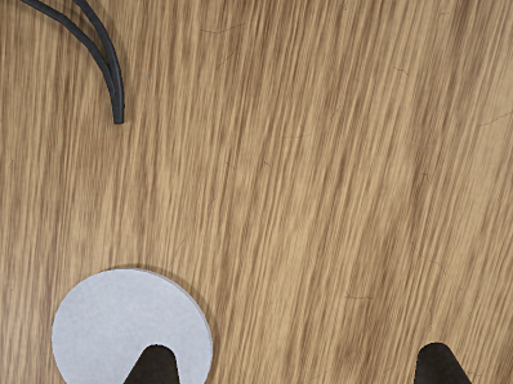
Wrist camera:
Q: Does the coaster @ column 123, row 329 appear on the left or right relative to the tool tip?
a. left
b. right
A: a. left
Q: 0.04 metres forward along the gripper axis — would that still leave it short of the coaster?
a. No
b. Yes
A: b. Yes
